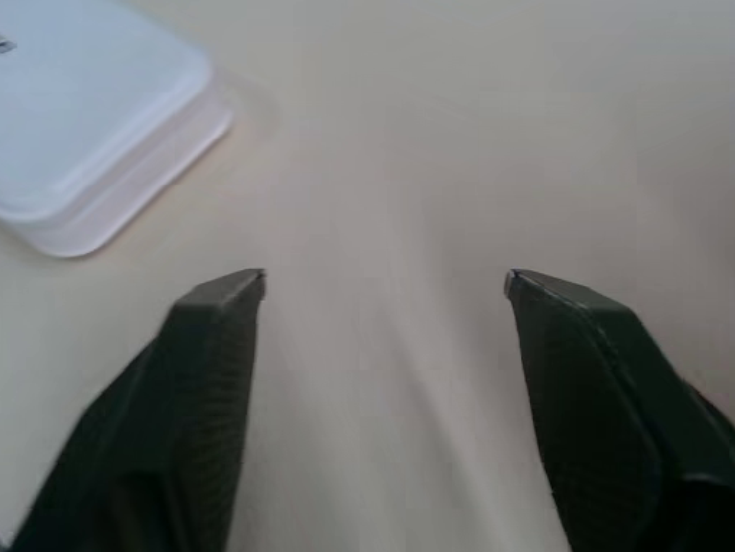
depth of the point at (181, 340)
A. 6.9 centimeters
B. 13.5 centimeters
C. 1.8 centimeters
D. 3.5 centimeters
A
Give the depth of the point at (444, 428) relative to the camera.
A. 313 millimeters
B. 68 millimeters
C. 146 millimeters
C
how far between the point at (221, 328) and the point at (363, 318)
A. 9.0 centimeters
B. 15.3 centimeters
A
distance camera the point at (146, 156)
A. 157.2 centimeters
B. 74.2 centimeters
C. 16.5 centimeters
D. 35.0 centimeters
C
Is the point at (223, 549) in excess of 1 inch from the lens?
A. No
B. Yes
B
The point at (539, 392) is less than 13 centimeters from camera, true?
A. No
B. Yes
B
